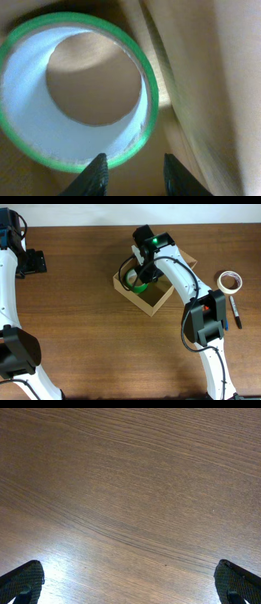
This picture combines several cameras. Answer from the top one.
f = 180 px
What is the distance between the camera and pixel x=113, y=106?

From the lens, pixel x=113, y=106 is about 15.3 cm away.

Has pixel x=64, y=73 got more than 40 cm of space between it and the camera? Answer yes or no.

No

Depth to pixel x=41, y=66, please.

Pixel x=41, y=66 has a depth from the camera of 13.7 cm.

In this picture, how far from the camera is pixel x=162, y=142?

Pixel x=162, y=142 lies at roughly 16.4 cm from the camera.

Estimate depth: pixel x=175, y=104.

Pixel x=175, y=104 appears at a camera distance of 14.1 cm.

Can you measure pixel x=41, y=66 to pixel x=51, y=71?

The real-world distance between pixel x=41, y=66 and pixel x=51, y=71 is approximately 0.9 cm.

